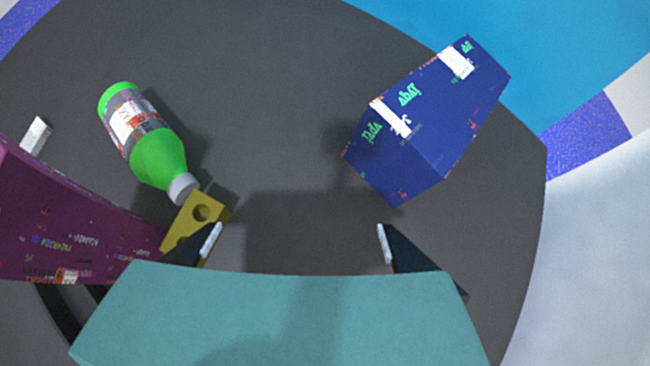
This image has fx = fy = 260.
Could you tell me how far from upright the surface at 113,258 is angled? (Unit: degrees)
0
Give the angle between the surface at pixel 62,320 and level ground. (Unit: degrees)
89
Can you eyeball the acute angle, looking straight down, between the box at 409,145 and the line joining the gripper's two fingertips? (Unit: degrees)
44
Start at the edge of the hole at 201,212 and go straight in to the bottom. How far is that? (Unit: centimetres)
1.4
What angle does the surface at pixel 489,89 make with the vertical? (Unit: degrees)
90
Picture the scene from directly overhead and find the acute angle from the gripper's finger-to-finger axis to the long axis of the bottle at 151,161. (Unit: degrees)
41
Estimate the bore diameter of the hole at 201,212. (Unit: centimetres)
1.7
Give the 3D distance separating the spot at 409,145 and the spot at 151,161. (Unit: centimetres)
22.0
